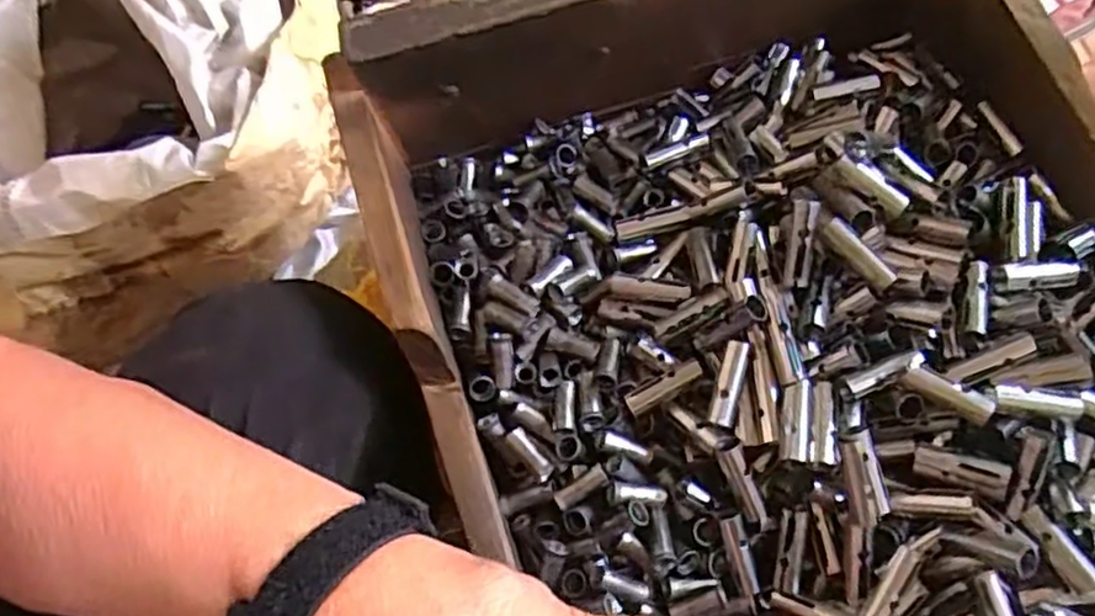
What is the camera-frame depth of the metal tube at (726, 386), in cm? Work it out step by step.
Edge pixels: (740, 341), (719, 429)
True size parallel to the image plane ~ 3.9 cm
Size in the image = sqrt((740 - 719)**2 + (429 - 341)**2) = 90 px
Focal length ~ 780 px
Depth = focal length * true size / size in the image = 780 * 3.9 / 90 = 33.8 cm
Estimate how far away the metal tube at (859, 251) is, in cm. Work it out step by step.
Edge pixels: (818, 219), (891, 287)
True size parallel to the image plane ~ 4.3 cm
Size in the image = sqrt((891 - 818)**2 + (287 - 219)**2) = 100 px
Depth = focal length * true size / size in the image = 780 * 4.3 / 100 = 33.5 cm
